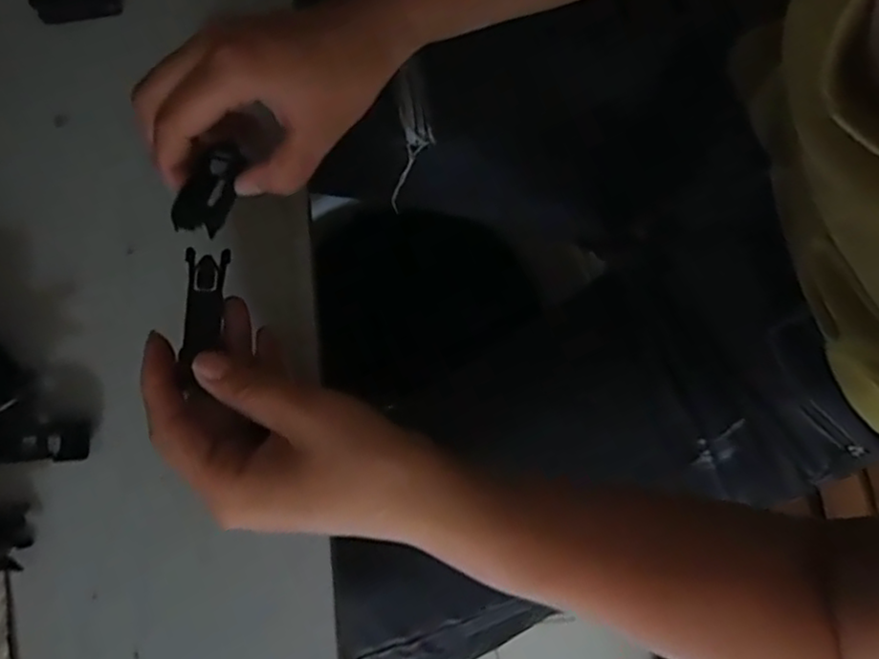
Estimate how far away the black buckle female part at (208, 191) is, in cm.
31.1
